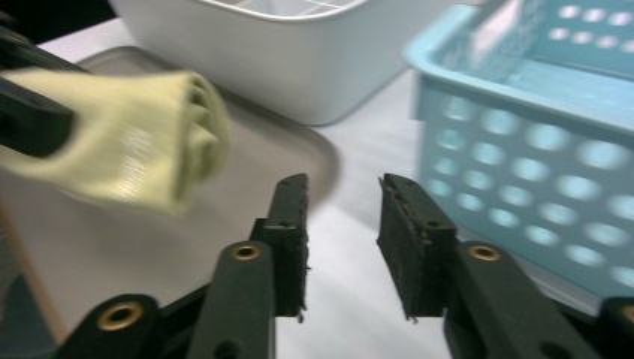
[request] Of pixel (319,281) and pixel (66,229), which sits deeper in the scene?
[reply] Pixel (66,229) is farther.
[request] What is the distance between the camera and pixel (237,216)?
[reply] Estimated at 18.2 centimetres.
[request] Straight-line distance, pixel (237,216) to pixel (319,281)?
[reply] roughly 6.1 centimetres
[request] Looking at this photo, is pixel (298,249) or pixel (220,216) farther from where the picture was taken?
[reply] Probably pixel (220,216).
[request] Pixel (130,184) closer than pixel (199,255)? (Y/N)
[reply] Y
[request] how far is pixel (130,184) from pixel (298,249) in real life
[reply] I'd say 7.9 centimetres.
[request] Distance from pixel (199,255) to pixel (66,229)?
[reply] They're about 8.8 centimetres apart.
